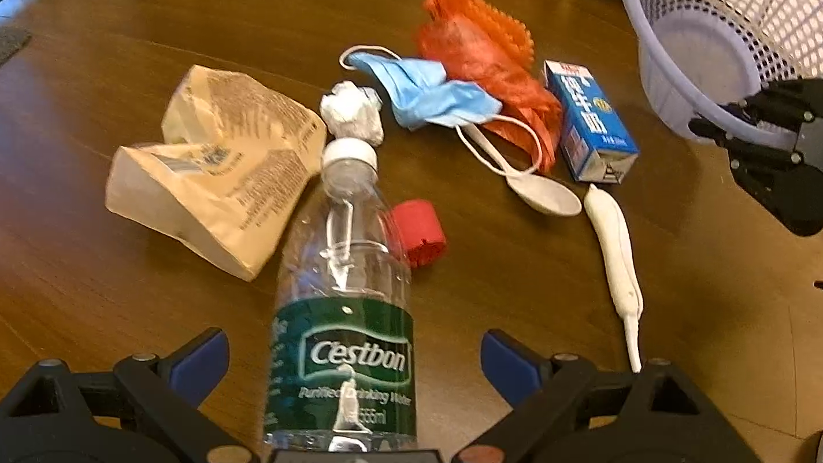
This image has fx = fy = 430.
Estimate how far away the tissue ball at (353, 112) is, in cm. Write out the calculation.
Physical span ≈ 4.2 cm
Opposite edges: (320, 106), (380, 118)
Span in the image = sqrt((380 - 320)^2 + (118 - 106)^2) = 61 px
Distance = focal length * physical span / span in the image = 430 * 4.2 / 61 = 29.6 cm
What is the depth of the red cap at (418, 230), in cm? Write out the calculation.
Physical span ≈ 3.9 cm
Opposite edges: (406, 200), (432, 262)
Span in the image = sqrt((432 - 406)^2 + (262 - 200)^2) = 67 px
Distance = focal length * physical span / span in the image = 430 * 3.9 / 67 = 25.0 cm
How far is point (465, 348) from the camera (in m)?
0.23
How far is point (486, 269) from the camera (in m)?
0.26
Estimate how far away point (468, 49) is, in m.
0.30
